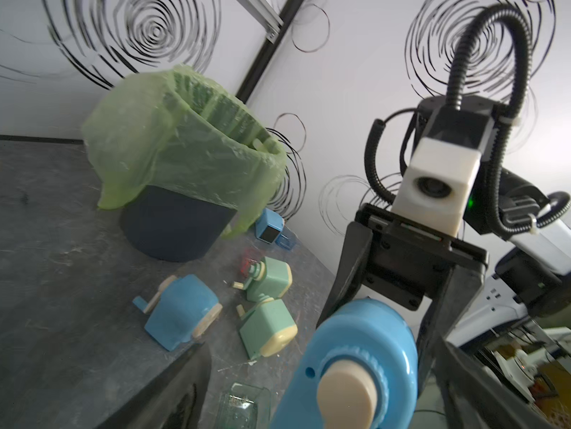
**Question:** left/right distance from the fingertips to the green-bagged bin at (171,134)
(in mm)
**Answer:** 185 mm left

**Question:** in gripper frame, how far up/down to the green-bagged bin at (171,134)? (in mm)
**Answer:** 39 mm up

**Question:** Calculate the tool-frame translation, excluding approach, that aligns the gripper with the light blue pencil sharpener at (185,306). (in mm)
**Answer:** 172 mm left, 145 mm down

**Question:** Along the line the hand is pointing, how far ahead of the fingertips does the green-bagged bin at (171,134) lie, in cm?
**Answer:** 24.6 cm

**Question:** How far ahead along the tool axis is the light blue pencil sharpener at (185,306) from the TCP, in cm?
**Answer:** 16.2 cm

